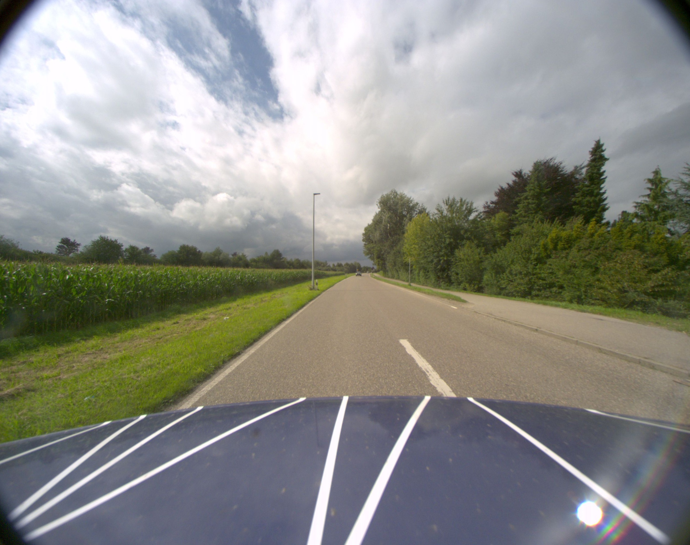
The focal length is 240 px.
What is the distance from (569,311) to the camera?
926 cm

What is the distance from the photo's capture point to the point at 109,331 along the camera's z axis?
7.29 metres

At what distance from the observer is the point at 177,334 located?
7.25m

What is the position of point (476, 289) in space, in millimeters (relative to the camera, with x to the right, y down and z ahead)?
(11673, 1263, 21807)

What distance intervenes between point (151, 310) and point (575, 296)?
19.6 metres

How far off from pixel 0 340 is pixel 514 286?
69.4 ft

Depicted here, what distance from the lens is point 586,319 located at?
739 centimetres

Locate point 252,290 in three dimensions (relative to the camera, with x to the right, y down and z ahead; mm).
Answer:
(-8083, 1302, 20845)

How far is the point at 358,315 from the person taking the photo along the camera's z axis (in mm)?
8962

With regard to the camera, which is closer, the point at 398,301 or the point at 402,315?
the point at 402,315

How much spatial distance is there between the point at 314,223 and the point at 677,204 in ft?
76.7

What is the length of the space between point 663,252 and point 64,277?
2448 centimetres

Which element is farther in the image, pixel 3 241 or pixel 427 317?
pixel 3 241

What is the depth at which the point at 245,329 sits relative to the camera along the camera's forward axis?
7180mm

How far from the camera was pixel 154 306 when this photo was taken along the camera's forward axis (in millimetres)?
10533

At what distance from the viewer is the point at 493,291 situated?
18.1 metres

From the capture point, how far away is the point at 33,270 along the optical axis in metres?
6.98

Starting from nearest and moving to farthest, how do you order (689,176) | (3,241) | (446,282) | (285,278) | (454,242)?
(689,176), (454,242), (446,282), (285,278), (3,241)

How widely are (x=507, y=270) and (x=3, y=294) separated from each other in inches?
895

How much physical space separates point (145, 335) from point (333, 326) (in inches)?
222

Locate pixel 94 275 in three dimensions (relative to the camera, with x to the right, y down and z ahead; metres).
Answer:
(-8.67, 0.02, 8.36)

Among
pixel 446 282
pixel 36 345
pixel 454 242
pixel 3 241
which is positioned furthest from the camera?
pixel 3 241

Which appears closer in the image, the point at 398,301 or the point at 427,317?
the point at 427,317
